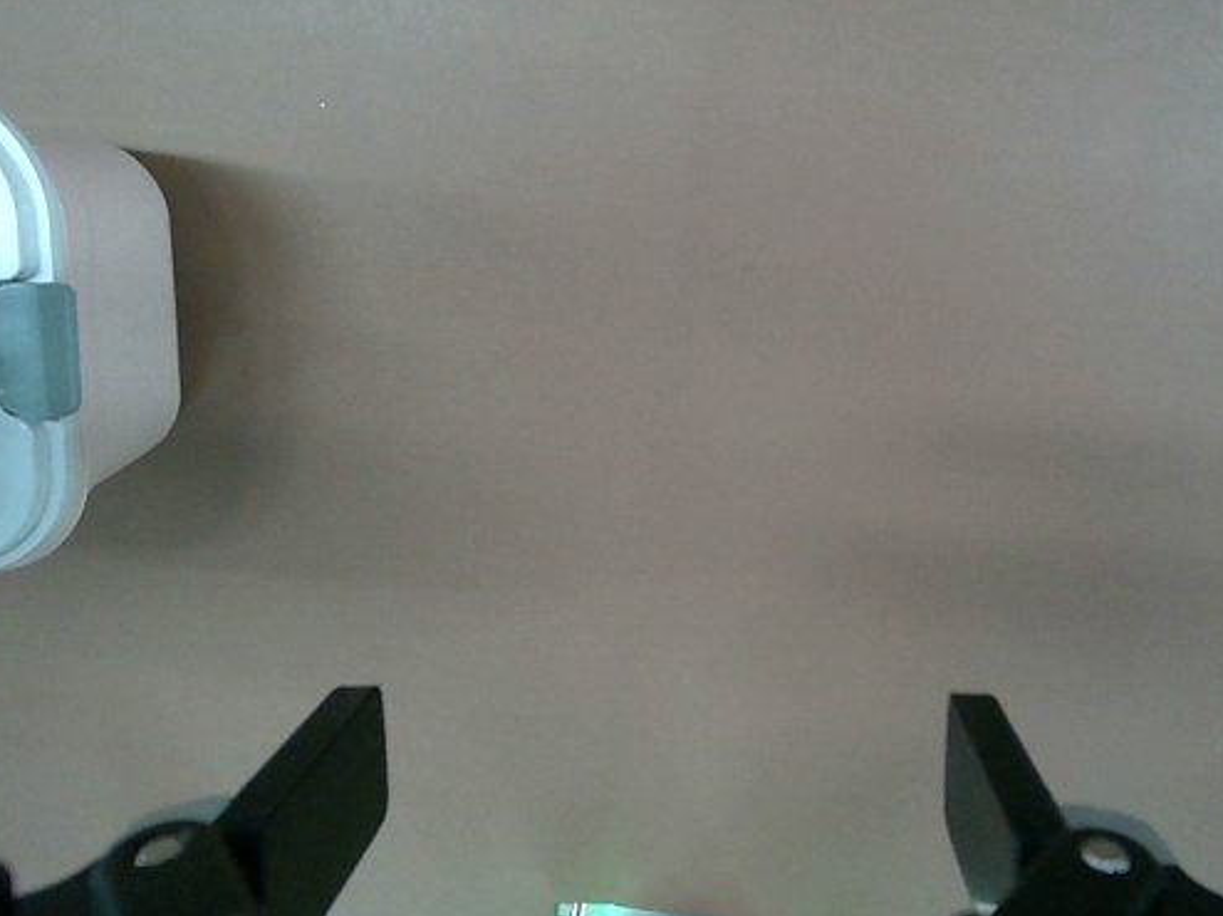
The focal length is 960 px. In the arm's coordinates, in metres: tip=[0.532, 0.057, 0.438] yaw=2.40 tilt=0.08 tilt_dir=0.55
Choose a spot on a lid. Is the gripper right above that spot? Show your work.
Lid: pixel (8, 305)
Going straight down, the gripper lands at: (730, 330)
Offset right in the image ~ -0.323 m
Offset up in the image ~ 0.039 m
Image right, in the arm's axes = (cos(yaw), sin(yaw)) = (cos(2.40), sin(2.40)) = (-0.737, 0.675)
Image up, in the arm's axes = (-sin(yaw), cos(yaw)) = (-0.675, -0.737)
Move = offset right * image right + offset up * image up = -0.323 * (-0.737, 0.675) + 0.039 * (-0.675, -0.737) = (0.212, -0.247) m
Target = tip + move = (0.532, 0.057) + (0.212, -0.247) = (0.744, -0.190) m
Length of the move = sqrt(0.212**2 + (-0.247)**2) = 0.326 m
Lined up (within 0.02 m)? 0.326 >= 0.02, so no
